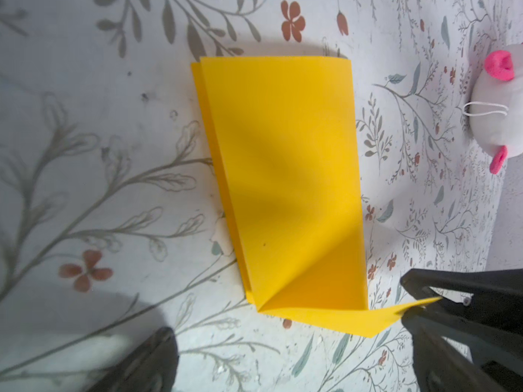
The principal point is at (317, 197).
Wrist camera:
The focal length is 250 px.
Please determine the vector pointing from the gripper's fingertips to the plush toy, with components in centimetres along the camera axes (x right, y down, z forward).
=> (23.8, -15.7, 17.3)
